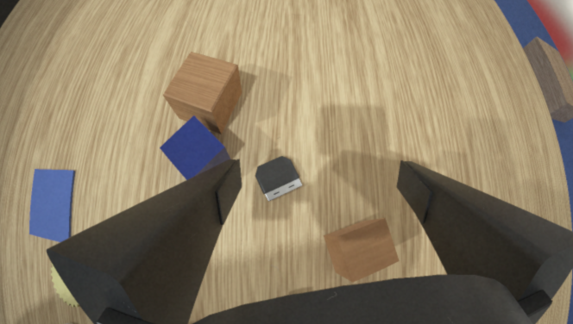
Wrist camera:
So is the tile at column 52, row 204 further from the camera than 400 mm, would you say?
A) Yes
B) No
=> B)
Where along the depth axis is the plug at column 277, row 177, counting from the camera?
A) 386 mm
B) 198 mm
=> B)
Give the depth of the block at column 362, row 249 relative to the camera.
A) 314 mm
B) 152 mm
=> B)
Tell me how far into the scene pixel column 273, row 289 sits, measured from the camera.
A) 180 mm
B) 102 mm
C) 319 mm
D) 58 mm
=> A)
